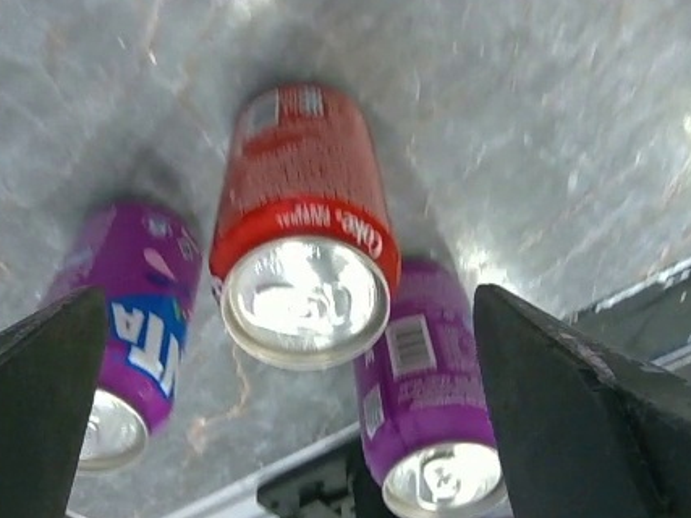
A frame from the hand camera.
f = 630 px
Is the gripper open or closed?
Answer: It is open.
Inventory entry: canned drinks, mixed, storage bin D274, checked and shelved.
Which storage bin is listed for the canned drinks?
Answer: The canned drinks are listed in storage bin D274.
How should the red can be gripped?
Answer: Grip it gently around its sides so the thin metal doesn't dent.
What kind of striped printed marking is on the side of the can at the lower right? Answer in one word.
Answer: Barcode
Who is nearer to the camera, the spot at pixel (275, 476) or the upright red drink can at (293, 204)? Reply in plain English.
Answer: The upright red drink can at (293, 204) is the nearer one.
